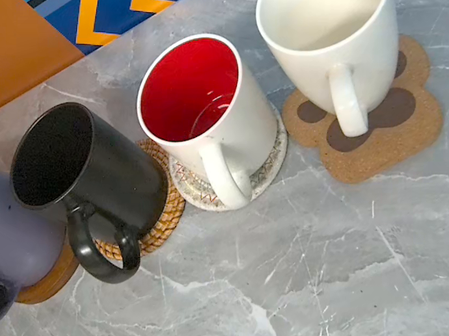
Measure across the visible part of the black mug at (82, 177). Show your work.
True size: about 12.0 cm
Edges: (31, 126), (141, 236)
Size in pixels = sqrt((141 - 31)^2 + (236 - 126)^2) = 156 px
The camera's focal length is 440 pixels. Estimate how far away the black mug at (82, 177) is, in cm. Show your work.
Depth = focal length * true size / size in pixels = 440 * 12.0 / 156 = 33.8 cm
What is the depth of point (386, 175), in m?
0.310
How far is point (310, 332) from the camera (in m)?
0.287
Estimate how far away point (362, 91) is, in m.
0.281
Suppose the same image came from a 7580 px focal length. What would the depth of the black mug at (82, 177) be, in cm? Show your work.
Depth = focal length * true size / size in pixels = 7580 * 12.0 / 156 = 583.1 cm
